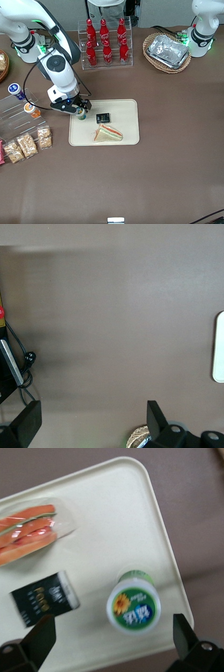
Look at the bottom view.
* **the gum seen at x=133, y=606 offset from gripper (L/R):** Right 0.6 inches.
* **left/right shift for the tray seen at x=105, y=515:** Left 0.9 inches.
* **the tray seen at x=105, y=515 above/below tool axis (wrist cam):** Up 3.2 inches.
* **the tray seen at x=105, y=515 forward offset from fingertips along the tool axis:** 5.3 inches.
* **the gum seen at x=133, y=606 range from camera:** 7.7 inches.
